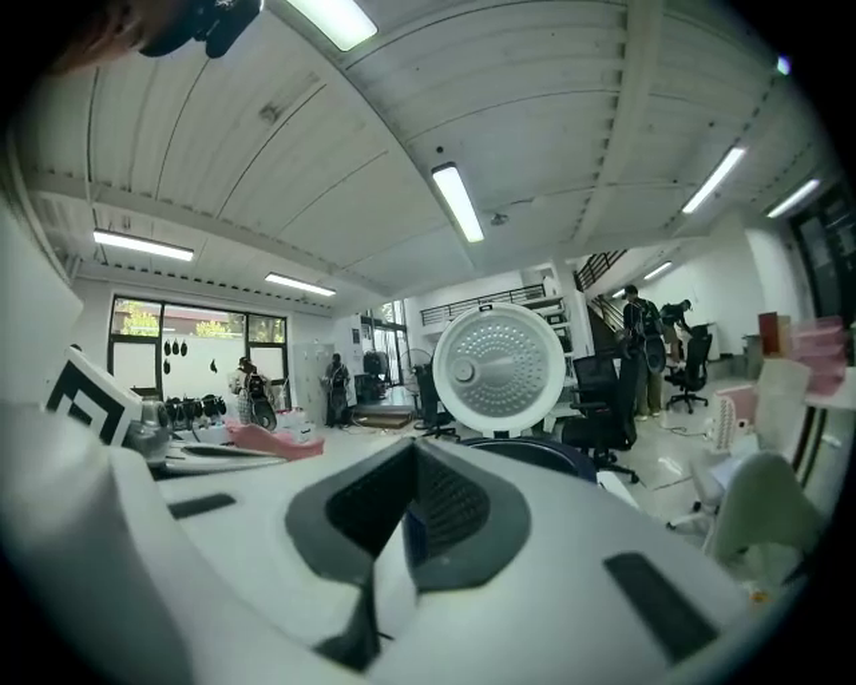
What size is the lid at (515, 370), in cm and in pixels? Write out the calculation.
True span ~ 27.4 cm
Opposite edges: (432, 370), (565, 370)
Apparent span = 565 - 432 = 133 px
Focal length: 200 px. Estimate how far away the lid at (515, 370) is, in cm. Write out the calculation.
Depth = focal length * true span / apparent span = 200 * 27.4 / 133 = 41.2 cm
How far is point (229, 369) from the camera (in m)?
3.040
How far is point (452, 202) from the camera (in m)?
1.615
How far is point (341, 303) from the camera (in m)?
4.926
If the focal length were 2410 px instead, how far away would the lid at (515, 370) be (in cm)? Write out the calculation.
Depth = focal length * true span / apparent span = 2410 * 27.4 / 133 = 496.5 cm
